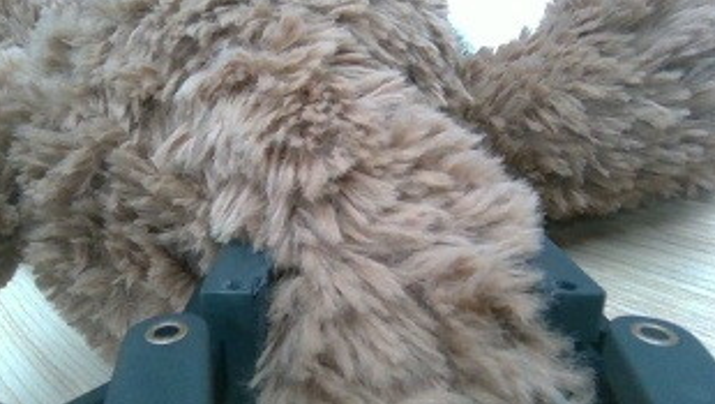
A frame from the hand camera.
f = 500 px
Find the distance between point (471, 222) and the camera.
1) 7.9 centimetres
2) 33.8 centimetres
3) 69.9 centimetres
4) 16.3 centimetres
1)

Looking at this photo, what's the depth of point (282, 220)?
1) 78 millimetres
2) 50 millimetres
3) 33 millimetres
1)

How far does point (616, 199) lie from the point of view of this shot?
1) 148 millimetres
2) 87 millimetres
1)

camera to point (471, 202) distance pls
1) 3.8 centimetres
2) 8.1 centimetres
2)

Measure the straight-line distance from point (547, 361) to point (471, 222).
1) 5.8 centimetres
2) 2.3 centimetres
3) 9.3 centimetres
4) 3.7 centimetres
2)

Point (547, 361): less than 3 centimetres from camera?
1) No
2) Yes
1)

